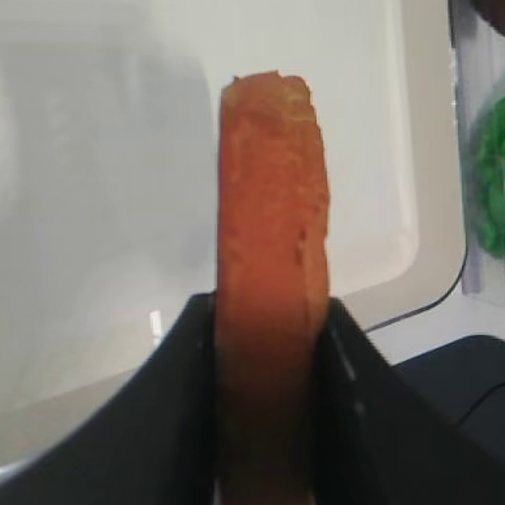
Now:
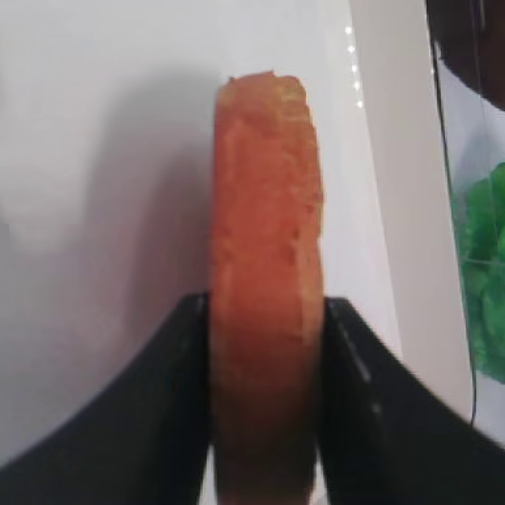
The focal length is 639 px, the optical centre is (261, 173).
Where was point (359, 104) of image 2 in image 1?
[397, 23]
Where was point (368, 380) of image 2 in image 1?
on the gripper
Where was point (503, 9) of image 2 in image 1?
out of view
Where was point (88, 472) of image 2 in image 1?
on the gripper
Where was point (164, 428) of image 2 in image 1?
on the gripper
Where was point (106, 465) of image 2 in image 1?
on the gripper
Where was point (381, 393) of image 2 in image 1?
on the gripper
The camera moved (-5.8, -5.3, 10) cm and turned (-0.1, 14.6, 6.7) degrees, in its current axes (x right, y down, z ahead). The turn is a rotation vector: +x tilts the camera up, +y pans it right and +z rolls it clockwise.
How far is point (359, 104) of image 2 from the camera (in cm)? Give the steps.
Match in image 1: (397, 23)
Lens distortion: small
Corrected for the turn = (397, 23) rotated by (0.1, -14.6, -6.7) degrees = (214, 19)
Disparity in x = 214 - 359 = -145 px
Pixels from centre = 214 - 261 = -47 px
Depth = (focal length * move right - pixels from centre * move ahead) / disparity = (639 * (-5.8) - (-47) * 10) / (-145) = (-3706.2 - (-470)) / (-145) = -3236.2 / (-145) = 22.3 cm
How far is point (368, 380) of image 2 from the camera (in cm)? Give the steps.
Match in image 1: it moves with the camera, so can't triangulate
Depth by eye ~ 8.6 cm
